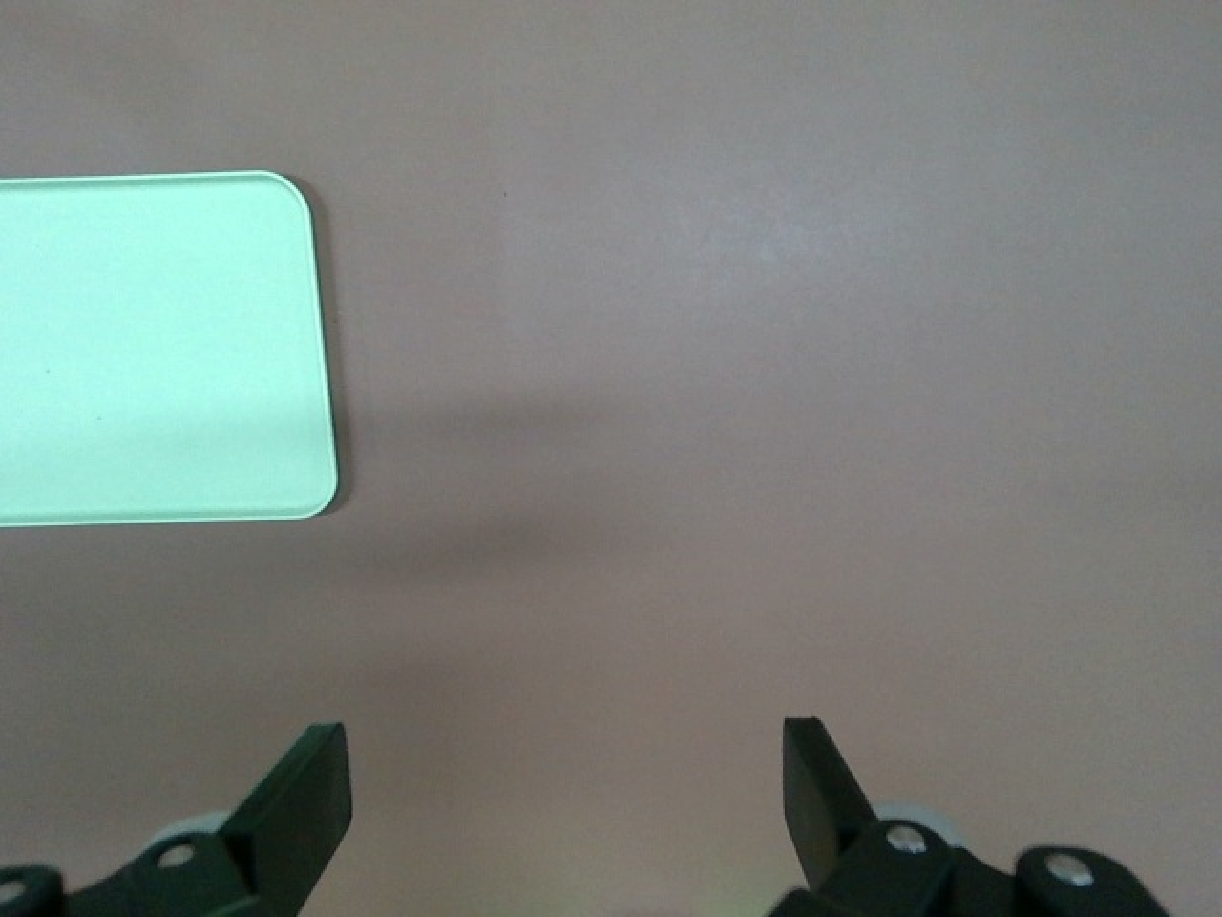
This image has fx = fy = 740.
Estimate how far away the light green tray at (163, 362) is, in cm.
57.7
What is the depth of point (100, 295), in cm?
56.5
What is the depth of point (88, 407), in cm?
58.3
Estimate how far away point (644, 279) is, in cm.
56.0
